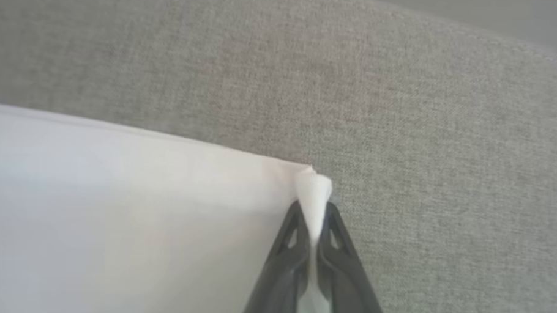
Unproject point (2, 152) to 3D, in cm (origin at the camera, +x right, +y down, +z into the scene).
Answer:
(-9.5, -0.1, 10.9)

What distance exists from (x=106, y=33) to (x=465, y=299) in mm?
168

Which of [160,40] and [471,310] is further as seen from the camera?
[160,40]

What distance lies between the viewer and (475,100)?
12.4cm

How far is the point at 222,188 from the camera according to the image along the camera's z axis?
0.110 metres

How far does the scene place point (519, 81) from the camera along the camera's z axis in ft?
0.416

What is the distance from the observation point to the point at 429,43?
0.129m

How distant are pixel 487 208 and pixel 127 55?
0.503 ft

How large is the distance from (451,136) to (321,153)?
0.055m

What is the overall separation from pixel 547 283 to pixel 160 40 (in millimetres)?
178

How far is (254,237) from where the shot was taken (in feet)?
0.347

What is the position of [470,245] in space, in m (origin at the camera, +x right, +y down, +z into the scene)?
(0.074, 0.034, 0.108)

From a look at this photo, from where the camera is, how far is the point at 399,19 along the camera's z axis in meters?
0.131

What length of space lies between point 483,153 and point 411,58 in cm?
5.0

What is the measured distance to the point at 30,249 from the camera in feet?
0.338

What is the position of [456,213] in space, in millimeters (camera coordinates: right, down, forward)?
(70, 22, 112)

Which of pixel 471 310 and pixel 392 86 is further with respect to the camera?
pixel 392 86

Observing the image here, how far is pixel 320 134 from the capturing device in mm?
118

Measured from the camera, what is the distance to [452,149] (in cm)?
11.8

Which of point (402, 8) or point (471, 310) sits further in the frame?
point (402, 8)

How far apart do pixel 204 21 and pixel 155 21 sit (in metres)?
0.019
